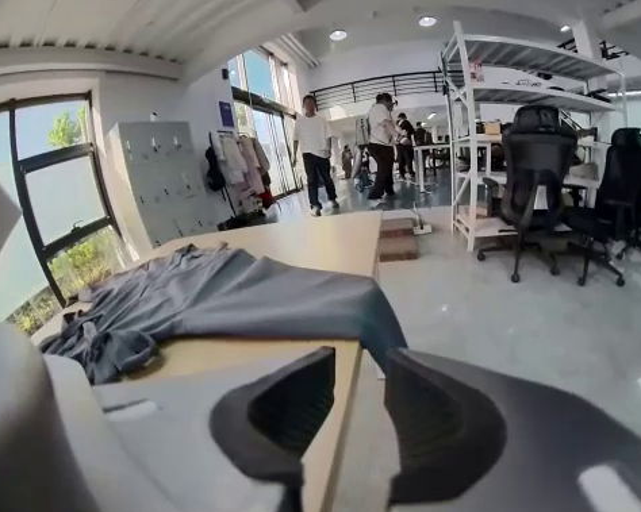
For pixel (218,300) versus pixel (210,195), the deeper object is pixel (210,195).
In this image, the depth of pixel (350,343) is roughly 18.2 centimeters.
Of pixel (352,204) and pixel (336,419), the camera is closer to pixel (336,419).
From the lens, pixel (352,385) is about 14.6 centimeters away.
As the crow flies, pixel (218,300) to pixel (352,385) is 23.5 centimeters.
